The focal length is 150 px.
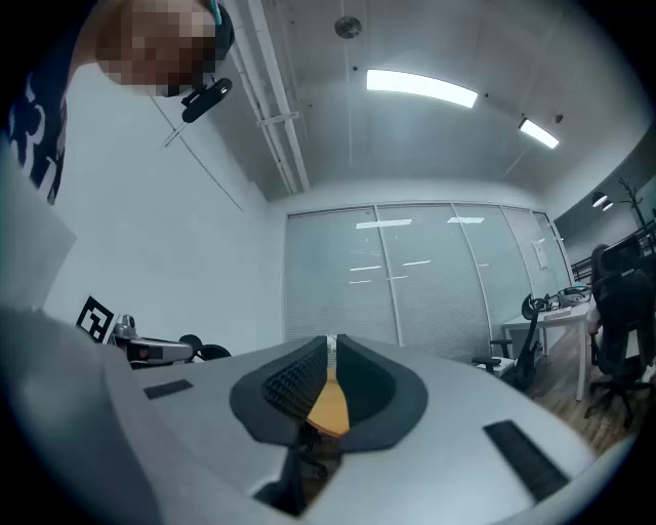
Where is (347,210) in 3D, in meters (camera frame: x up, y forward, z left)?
(0.592, 1.802, -0.215)

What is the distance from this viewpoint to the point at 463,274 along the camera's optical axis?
55.16 inches

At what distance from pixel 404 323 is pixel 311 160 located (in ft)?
8.216

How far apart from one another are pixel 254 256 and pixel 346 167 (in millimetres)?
1752

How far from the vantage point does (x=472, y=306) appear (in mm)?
1273

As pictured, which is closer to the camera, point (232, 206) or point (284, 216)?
point (232, 206)

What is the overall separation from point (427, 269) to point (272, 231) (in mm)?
1790

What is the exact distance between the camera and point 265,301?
1.472 m

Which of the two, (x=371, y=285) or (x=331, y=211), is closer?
(x=371, y=285)

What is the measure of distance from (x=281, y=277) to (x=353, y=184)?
149.2 cm

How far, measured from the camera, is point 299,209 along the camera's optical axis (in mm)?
1836

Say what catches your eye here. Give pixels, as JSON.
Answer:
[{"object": "frosted glass wall", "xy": [410, 276]}]

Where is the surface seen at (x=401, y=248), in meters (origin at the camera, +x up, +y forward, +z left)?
(0.122, 1.574, -0.764)

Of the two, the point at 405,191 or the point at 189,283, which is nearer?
the point at 189,283

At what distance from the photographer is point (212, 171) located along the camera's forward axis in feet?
3.224

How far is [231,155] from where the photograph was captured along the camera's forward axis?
1203mm

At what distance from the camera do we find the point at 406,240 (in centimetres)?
160.1

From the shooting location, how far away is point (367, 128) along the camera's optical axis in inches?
74.20
